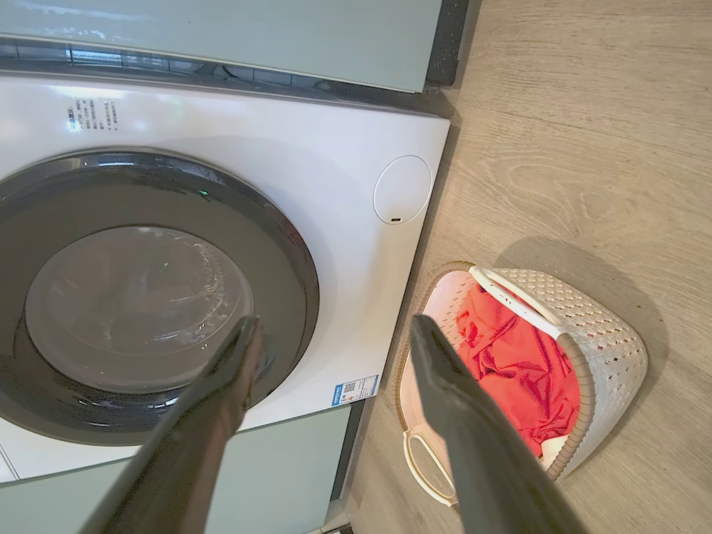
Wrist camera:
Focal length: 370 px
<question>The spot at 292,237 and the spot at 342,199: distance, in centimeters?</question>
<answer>10.4 centimeters.</answer>
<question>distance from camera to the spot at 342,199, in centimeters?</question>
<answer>56.2 centimeters.</answer>
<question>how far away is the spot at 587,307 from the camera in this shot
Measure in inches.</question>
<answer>15.3 inches.</answer>
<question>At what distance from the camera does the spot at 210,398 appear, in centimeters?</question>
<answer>8.3 centimeters.</answer>
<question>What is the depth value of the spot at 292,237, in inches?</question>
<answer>20.2 inches.</answer>
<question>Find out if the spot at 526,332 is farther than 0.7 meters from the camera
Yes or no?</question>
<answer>No.</answer>
